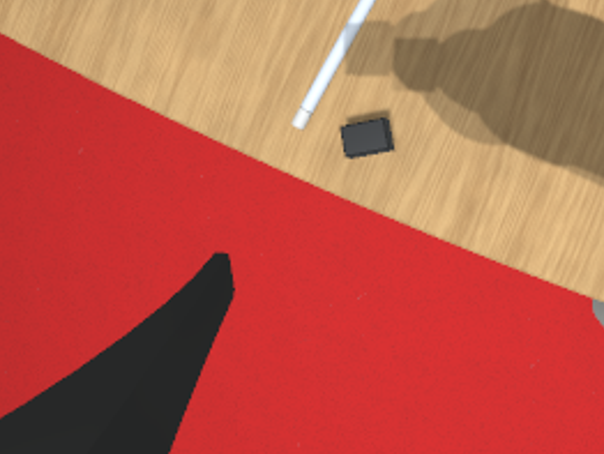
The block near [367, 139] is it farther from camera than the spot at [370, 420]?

No

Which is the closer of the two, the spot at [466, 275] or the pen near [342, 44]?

The pen near [342, 44]

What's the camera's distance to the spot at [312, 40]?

0.403 m

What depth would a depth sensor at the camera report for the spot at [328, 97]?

0.403 m

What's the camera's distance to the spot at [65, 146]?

1.456 m

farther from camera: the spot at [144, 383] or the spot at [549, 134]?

The spot at [549, 134]

